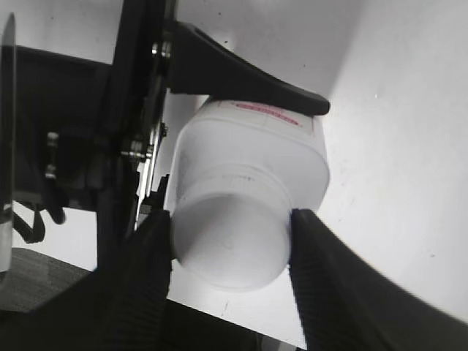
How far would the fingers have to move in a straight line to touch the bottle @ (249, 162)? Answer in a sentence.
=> Measured at the fingertips, my distance to the bottle @ (249, 162) is 3 centimeters.
